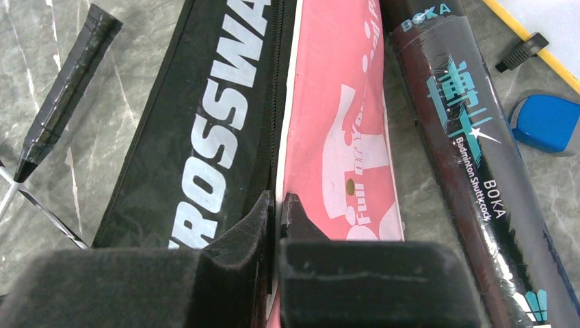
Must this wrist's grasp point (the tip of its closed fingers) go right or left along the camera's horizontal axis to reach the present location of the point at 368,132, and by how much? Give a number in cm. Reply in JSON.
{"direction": "right", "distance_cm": 6.3}

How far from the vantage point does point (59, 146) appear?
33.4 centimetres

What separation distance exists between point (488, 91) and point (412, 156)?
0.291 feet

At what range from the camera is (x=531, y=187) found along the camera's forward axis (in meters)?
0.214

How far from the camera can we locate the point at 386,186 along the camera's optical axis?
244mm

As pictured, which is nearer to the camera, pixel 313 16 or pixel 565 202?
pixel 313 16

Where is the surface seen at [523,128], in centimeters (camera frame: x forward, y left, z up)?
(25.4, -19.8, 3.0)

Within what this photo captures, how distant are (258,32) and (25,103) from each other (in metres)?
0.288

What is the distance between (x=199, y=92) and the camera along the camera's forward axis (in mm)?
313

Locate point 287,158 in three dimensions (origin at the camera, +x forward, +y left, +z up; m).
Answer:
(0.143, 0.004, 0.002)

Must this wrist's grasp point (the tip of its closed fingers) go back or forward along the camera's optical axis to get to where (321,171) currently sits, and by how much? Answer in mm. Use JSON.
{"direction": "forward", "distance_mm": 26}

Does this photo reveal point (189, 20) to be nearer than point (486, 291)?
No

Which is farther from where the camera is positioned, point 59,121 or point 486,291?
point 59,121

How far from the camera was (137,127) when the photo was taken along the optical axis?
0.322 meters

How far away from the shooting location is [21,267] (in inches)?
12.97

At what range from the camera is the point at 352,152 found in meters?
0.208

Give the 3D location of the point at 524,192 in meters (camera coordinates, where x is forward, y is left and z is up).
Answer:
(0.211, -0.165, -0.021)

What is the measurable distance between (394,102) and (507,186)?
123 millimetres

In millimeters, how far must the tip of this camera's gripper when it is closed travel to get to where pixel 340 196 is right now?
54

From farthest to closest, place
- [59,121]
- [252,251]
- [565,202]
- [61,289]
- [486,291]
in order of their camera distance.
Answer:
[59,121] > [565,202] > [486,291] > [252,251] > [61,289]

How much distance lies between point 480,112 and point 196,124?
10.01 inches

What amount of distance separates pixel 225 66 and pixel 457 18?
0.215 m

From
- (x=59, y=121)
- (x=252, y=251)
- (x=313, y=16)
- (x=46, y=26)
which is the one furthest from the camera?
(x=46, y=26)

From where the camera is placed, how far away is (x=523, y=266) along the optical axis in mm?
206

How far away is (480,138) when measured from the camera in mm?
211

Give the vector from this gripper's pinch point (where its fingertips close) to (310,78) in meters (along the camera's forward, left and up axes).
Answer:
(0.018, -0.014, 0.066)

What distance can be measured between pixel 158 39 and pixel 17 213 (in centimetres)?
25.6
